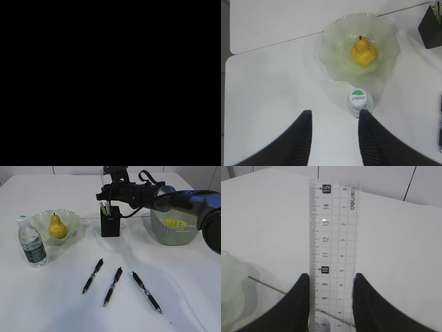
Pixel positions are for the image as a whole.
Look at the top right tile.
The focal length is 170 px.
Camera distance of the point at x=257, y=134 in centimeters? 50.5
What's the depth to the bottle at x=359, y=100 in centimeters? 30.0
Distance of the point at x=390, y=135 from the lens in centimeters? 8.6
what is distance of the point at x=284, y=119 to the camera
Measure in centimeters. 50.1
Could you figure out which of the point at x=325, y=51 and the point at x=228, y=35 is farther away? point at x=228, y=35
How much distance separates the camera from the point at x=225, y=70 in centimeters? 59.6
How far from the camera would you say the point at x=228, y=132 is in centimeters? 52.5
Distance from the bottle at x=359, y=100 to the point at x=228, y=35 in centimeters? 62.5
